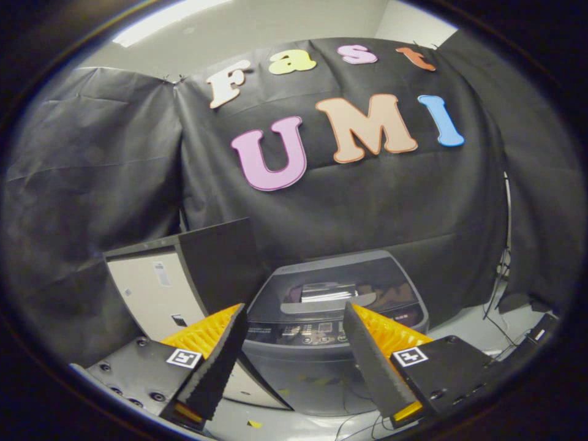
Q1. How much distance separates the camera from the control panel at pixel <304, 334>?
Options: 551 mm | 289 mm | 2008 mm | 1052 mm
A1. 289 mm

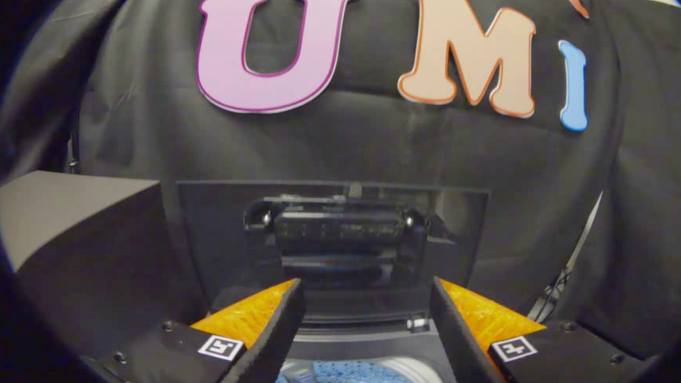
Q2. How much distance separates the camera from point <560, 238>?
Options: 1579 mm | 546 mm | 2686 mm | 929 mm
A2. 546 mm

